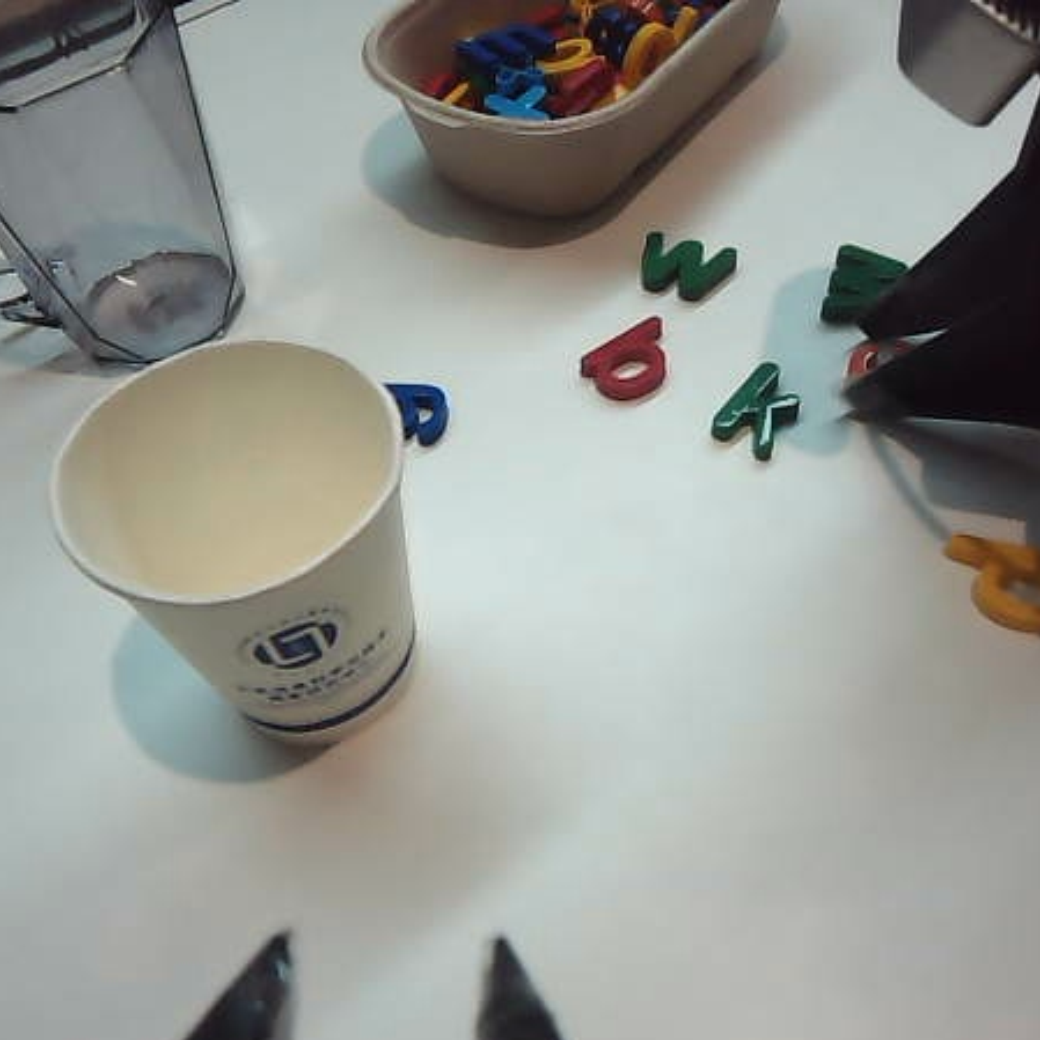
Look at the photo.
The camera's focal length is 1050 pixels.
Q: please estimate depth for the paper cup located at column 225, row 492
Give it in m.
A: 0.263 m
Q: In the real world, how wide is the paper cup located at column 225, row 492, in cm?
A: 9.2 cm
